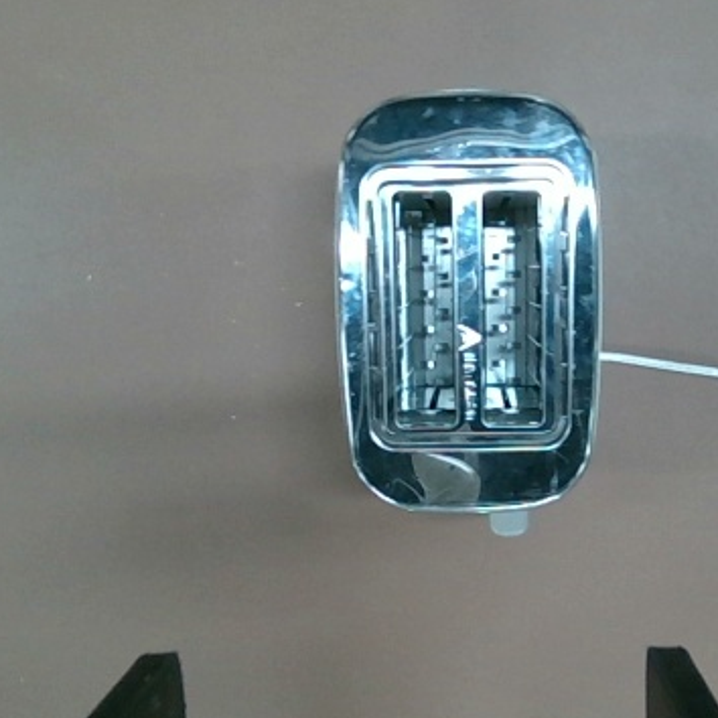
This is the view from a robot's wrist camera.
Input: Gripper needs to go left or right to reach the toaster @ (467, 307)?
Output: Right.
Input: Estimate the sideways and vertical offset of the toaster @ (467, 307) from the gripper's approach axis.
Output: 14 millimetres to the right, then 66 millimetres up.
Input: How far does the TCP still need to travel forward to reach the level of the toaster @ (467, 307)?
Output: About 308 millimetres.
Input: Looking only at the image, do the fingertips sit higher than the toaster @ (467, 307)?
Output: No.
